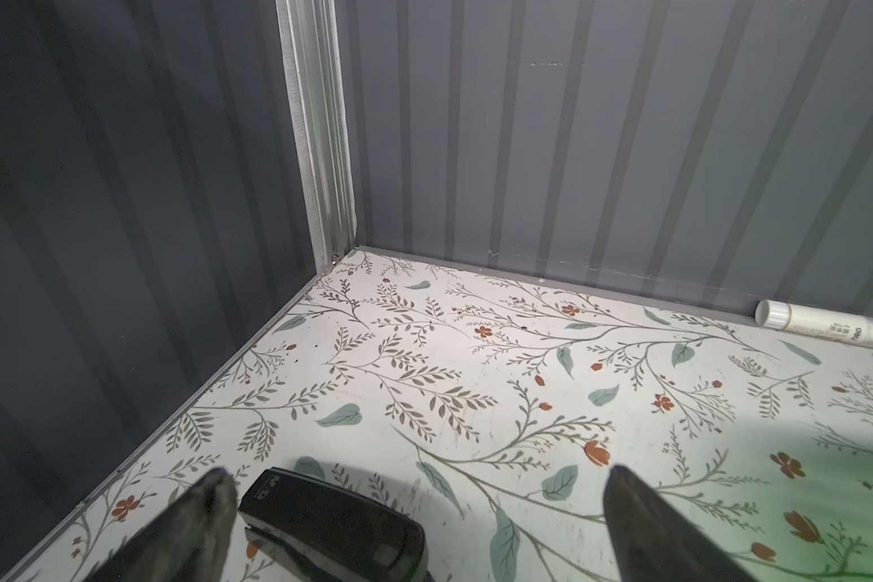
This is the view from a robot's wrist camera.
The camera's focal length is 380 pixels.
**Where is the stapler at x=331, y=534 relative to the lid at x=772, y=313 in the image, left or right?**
Left

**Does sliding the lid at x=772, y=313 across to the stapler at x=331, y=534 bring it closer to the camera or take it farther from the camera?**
Closer

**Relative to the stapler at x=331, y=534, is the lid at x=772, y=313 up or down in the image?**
Up

